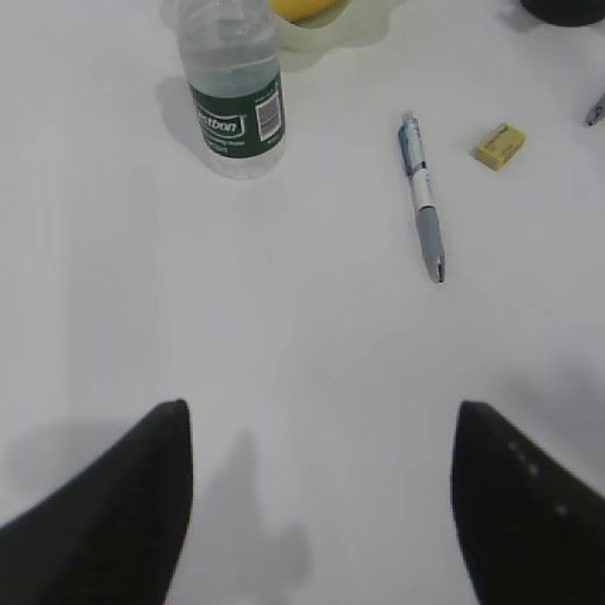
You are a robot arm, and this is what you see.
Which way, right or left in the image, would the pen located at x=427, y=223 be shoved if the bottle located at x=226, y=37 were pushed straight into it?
Right.
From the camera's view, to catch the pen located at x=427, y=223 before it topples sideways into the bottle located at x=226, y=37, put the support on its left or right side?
Left.
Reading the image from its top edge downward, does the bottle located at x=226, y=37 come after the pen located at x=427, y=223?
No.
